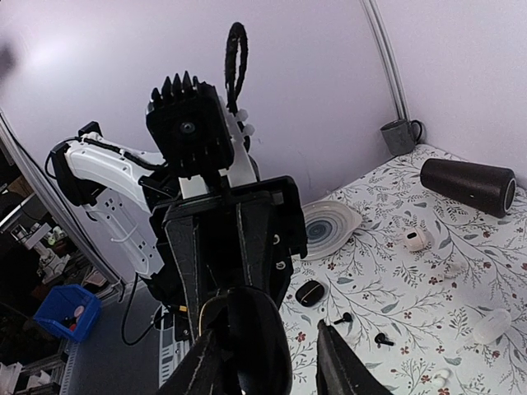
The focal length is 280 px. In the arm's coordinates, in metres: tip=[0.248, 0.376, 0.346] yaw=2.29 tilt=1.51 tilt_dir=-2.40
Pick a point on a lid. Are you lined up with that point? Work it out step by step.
Lid: at (257, 329)
Going straight down, the gripper lands at: (268, 339)
Offset right in the picture: about 0.000 m
Offset up in the picture: about -0.001 m
Picture right, in the arm's axes = (cos(yaw), sin(yaw)) = (cos(2.29), sin(2.29)) = (-0.659, 0.752)
Picture up, in the arm's axes = (-sin(yaw), cos(yaw)) = (-0.752, -0.659)
Move = offset right * picture right + offset up * picture up = 0.000 * (-0.659, 0.752) + (-0.001) * (-0.752, -0.659) = (0.001, 0.001) m
Goal = tip + move = (0.248, 0.376) + (0.001, 0.001) = (0.249, 0.377) m
Length of the move = sqrt(0.001^2 + 0.001^2) = 0.001 m
Lined up (within 0.02 m)? 0.001 < 0.02, so yes
